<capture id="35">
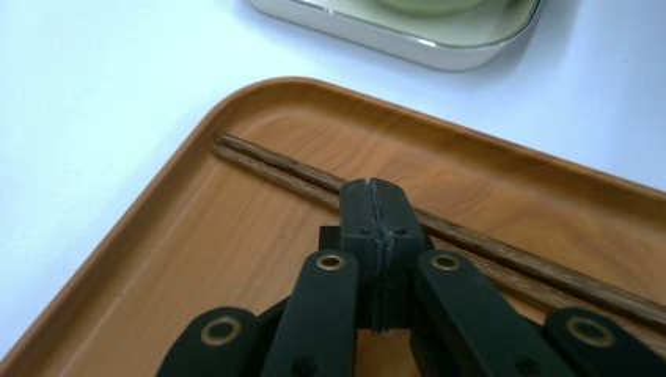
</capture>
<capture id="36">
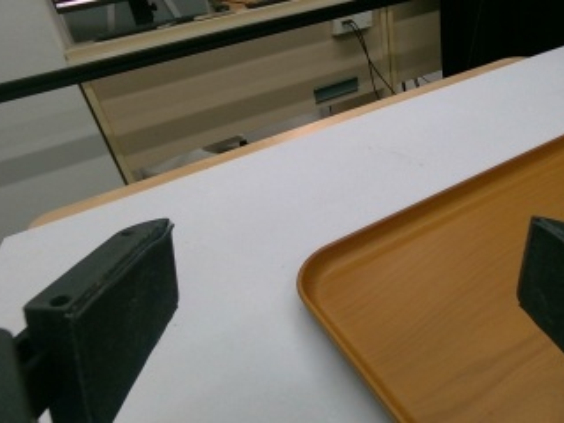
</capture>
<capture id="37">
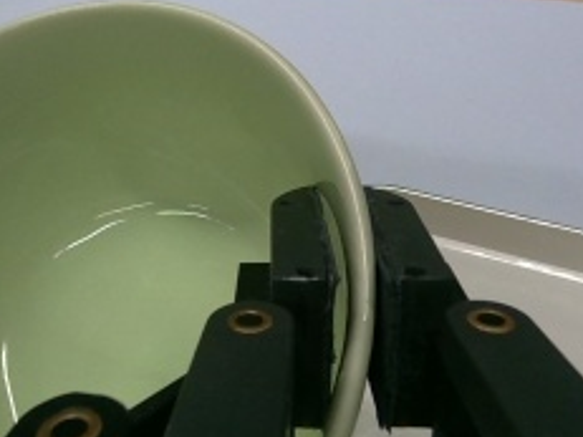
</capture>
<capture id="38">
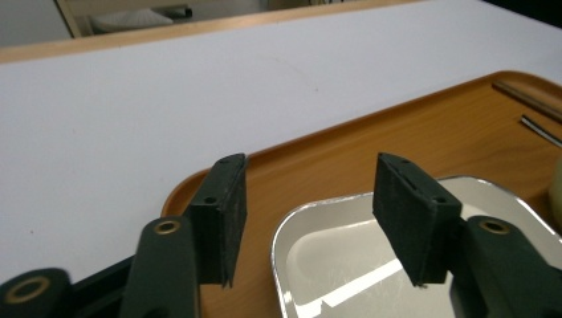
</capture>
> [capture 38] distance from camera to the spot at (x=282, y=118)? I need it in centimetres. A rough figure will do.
~25 cm.
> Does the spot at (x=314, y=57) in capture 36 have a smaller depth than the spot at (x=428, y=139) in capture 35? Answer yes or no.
No.
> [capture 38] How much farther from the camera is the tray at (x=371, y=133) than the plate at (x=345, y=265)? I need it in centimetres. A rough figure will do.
~8 cm.
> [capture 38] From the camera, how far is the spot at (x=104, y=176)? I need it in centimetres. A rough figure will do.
~19 cm.
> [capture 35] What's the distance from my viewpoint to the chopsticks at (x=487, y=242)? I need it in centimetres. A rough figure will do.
~11 cm.
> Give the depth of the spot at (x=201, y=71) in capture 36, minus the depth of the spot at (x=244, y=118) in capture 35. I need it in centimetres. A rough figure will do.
118 cm.
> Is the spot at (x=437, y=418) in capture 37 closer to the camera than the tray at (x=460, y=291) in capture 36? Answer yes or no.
Yes.
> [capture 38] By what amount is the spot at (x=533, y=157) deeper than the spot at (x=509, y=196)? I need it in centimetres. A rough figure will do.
~5 cm.
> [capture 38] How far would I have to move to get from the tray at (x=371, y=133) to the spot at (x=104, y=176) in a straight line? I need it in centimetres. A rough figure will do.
~20 cm.
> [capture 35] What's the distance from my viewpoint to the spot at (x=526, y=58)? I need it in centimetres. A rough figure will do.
~15 cm.
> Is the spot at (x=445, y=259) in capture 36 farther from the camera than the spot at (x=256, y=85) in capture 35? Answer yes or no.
Yes.
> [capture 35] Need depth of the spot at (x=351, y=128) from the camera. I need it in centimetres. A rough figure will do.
~13 cm.
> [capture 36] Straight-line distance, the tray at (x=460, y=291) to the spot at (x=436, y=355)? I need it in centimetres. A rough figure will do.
~4 cm.
